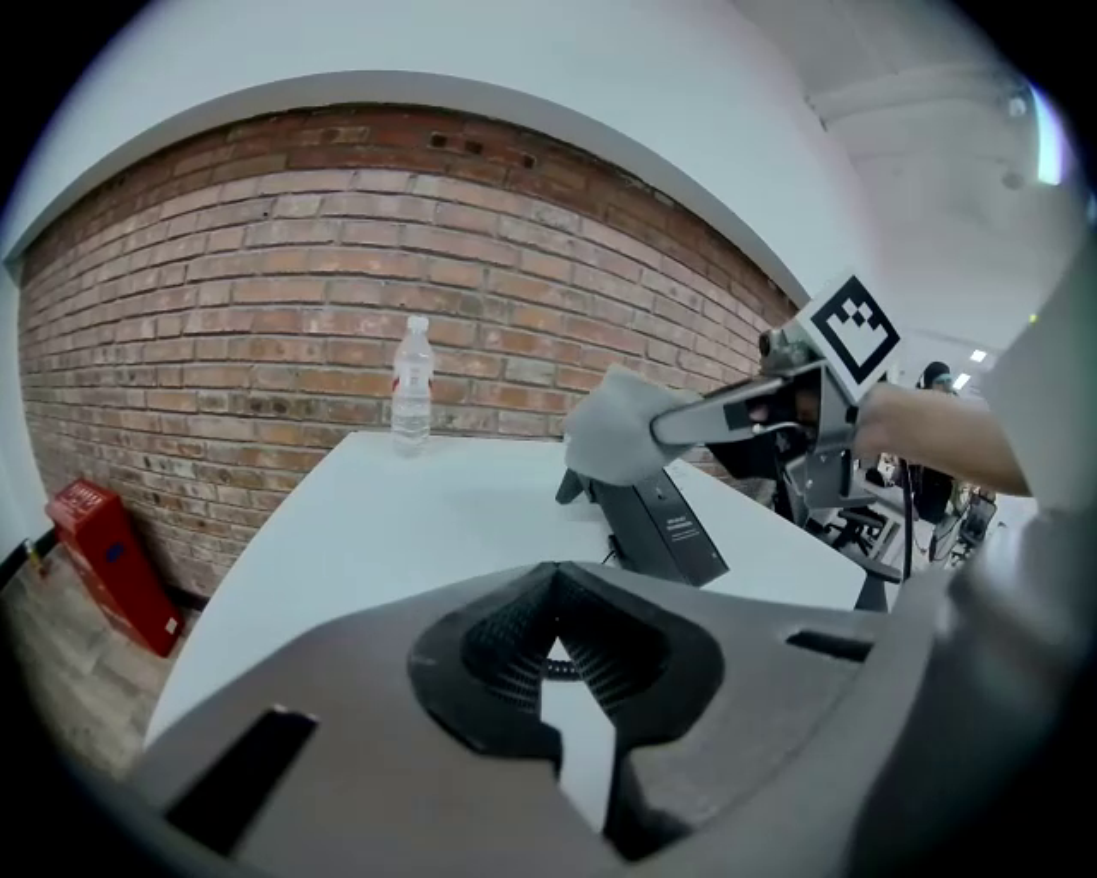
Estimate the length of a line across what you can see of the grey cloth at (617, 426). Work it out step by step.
True size ≈ 10.4 cm
Endpoints: (572, 410), (685, 450)
Size in the image = √((685 - 572)² + (450 - 410)²) = 120 px
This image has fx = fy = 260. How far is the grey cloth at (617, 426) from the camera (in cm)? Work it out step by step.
Depth = focal length × true size / size in the image = 260 × 10.4 / 120 = 22.5 cm
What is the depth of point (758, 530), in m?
0.363
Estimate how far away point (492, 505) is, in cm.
33.5
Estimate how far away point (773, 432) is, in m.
0.168
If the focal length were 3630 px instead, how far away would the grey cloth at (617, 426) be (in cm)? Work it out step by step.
Depth = focal length × true size / size in the image = 3630 × 10.4 / 120 = 314.6 cm
